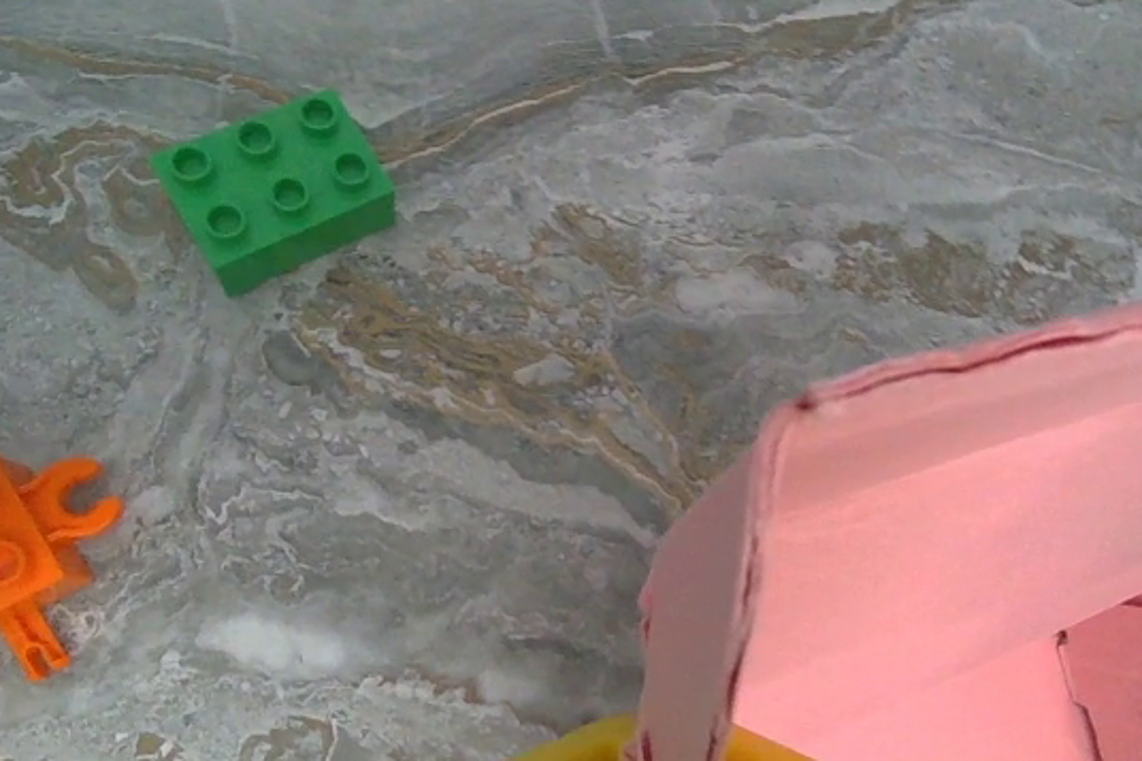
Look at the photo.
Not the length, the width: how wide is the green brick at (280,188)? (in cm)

About 4.7cm.

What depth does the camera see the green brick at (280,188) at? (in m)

Maybe 0.201m.

